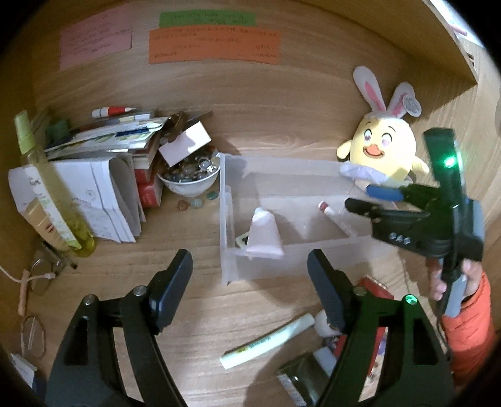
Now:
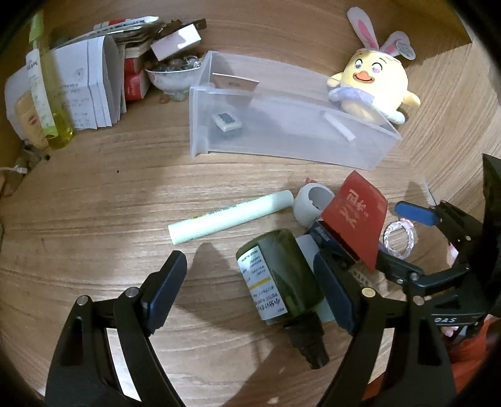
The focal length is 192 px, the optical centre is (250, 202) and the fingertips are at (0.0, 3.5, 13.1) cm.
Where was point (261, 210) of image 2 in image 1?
[289, 337]
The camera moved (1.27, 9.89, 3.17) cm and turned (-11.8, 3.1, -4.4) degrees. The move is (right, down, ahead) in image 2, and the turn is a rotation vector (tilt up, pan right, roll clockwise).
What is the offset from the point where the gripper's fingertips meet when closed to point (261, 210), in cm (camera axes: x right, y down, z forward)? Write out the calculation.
Match in image 1: (289, 337)
Lens distortion: too large to triangulate
Depth by eye ≈ 15.6 cm
Right of the camera = (x - centre x) · depth / focal length = (261 - 250) · 15.6 / 192 = 0.9 cm
Down from the camera = (y - centre y) · depth / focal length = (210 - 202) · 15.6 / 192 = 0.7 cm
Offset = (right, down, depth) - fingertips = (0.9, 0.7, 15.6) - (0.0, 3.5, 13.1) = (0.9, -2.8, 2.5) cm
Between the fingers? no
